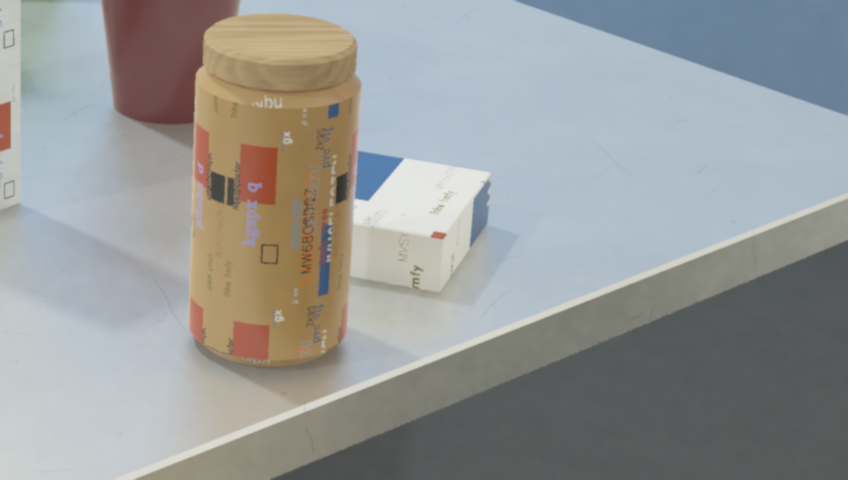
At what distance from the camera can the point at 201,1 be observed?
1.251 metres

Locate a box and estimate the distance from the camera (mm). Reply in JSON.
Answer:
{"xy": [415, 219], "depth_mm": 1107}

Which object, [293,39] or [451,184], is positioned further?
[451,184]

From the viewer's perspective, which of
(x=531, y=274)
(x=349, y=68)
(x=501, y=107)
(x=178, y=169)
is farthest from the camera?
(x=501, y=107)

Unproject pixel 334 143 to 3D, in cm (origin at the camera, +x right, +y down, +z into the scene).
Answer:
(-3.8, -4.1, 98.1)

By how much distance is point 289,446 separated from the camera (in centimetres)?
98.4

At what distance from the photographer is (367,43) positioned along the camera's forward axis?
4.717 ft

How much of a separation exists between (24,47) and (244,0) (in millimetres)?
173

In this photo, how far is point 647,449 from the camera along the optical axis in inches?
115.91

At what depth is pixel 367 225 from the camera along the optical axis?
1098mm

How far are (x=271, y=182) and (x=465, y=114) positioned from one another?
0.369m

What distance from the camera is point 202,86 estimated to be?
980mm

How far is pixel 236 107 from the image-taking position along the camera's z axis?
3.172 feet

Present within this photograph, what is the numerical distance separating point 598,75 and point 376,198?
1.055 ft

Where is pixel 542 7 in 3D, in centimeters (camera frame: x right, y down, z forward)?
(18.6, -36.6, 364.2)

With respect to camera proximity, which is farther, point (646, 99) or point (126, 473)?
point (646, 99)

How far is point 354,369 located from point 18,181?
0.781 ft

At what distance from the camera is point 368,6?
4.947 feet
